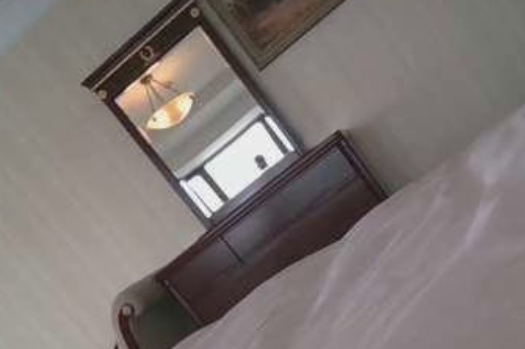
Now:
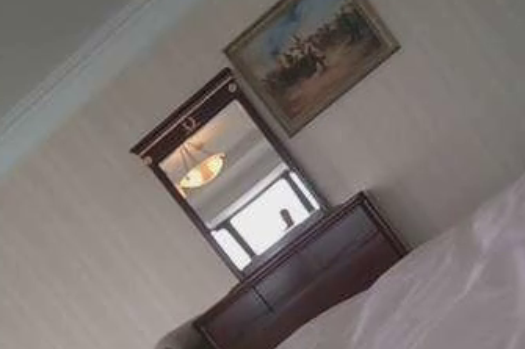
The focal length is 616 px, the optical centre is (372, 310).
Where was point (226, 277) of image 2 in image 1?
[193, 226]
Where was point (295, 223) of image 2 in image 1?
[267, 167]
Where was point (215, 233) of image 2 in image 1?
[185, 182]
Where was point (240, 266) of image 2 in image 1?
[207, 214]
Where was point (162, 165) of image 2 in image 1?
[119, 101]
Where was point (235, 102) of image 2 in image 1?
[199, 29]
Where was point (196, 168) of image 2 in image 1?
[163, 108]
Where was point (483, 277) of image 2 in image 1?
[496, 222]
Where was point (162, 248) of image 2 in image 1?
[122, 193]
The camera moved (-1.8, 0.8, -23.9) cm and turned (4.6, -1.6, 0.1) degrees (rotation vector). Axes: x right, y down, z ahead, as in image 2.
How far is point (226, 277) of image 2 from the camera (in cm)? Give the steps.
Same point in image 1: (193, 226)
Lens distortion: small
Corrected for the turn = (193, 226) rotated by (-4.6, 1.6, -0.1) degrees = (213, 277)
Disparity in x = 213 - 226 = -13 px
Pixels from centre = 213 - 372 = -159 px
Depth = (focal length × move right - pixels from centre × move ahead) / disparity = (616 × (-1.8) - (-159) × (-23.9)) / (-13) = (-1108.8 - 3800.1) / (-13) = -4908.9 / (-13) = 377.6 cm
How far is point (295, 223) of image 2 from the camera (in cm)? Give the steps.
Same point in image 1: (267, 167)
Lens distortion: small
Corrected for the turn = (267, 167) rotated by (-4.6, 1.6, -0.1) degrees = (286, 219)
Disparity in x = 286 - 295 = -9 px, too small to triangulate
Depth ≈ 360.7 cm
